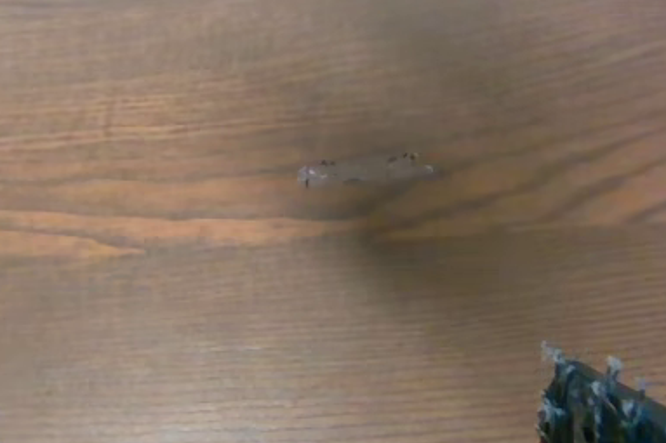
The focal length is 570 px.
- whats the distance to the small pale scuff seen at (366, 172) from the gripper fingers
Answer in cm.
- approximately 27.0 cm
